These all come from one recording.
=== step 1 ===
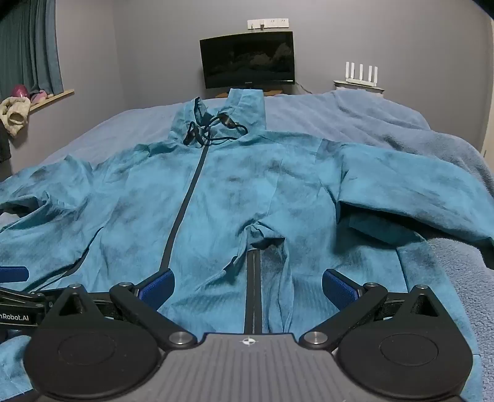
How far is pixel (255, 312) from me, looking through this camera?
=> 9.0 in
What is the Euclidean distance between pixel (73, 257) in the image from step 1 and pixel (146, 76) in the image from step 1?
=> 91.2 in
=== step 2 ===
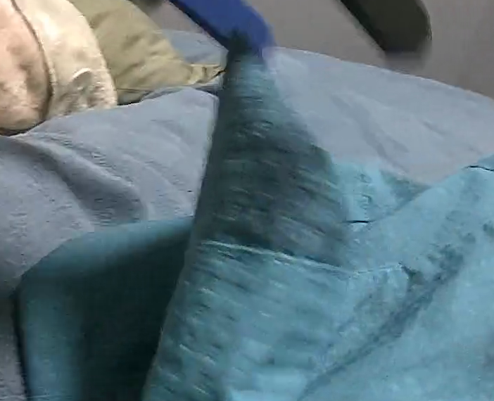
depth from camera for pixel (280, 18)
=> 81.6 in
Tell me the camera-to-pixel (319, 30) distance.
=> 84.3 in
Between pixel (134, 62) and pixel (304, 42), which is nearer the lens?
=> Pixel (134, 62)
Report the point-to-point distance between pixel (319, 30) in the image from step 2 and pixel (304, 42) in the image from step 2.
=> 3.5 in
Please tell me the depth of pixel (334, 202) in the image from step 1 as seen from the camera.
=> 12.7 in
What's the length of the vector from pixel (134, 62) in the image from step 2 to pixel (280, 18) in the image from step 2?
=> 63.1 in
